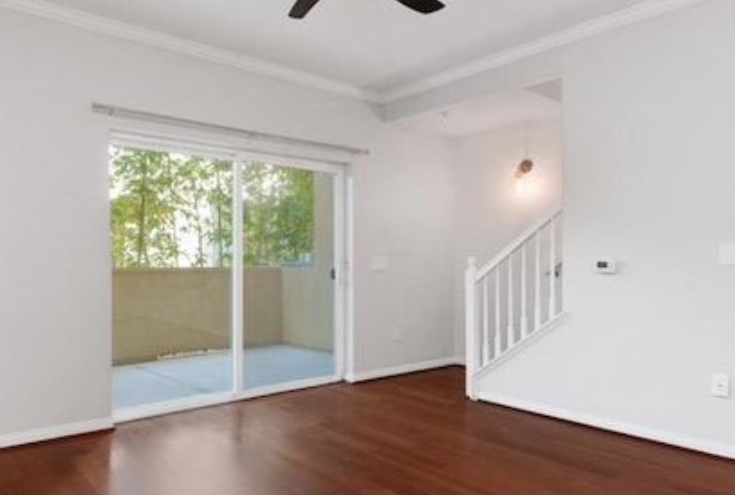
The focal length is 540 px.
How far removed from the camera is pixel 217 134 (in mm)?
4256

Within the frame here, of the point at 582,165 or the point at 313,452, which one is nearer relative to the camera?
the point at 313,452

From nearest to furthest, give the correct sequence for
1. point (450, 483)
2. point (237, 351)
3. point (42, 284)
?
point (450, 483), point (42, 284), point (237, 351)

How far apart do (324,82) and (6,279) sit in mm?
2931

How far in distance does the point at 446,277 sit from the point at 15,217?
4012 millimetres

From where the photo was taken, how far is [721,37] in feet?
10.5

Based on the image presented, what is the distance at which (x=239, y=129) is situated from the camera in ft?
14.3

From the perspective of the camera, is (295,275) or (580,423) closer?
(580,423)

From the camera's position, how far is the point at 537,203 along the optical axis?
5.29 meters

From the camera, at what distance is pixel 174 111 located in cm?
401

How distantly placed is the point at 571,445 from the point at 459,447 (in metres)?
0.70

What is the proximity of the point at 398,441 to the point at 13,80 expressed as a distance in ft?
10.6

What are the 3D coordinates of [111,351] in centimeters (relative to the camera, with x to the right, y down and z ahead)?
(-177, 72, 368)

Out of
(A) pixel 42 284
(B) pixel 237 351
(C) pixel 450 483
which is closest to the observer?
(C) pixel 450 483

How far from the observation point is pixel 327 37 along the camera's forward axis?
3977mm

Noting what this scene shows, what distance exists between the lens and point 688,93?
3305mm

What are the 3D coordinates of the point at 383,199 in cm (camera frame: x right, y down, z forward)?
(16, -46, 534)

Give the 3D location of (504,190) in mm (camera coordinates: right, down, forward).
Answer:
(1387, -563, 5536)

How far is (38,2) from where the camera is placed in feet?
11.3

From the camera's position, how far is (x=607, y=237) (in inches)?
143

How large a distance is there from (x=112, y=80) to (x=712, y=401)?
14.1ft

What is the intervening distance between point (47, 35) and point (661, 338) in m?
4.30

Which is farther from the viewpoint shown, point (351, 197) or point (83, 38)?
point (351, 197)
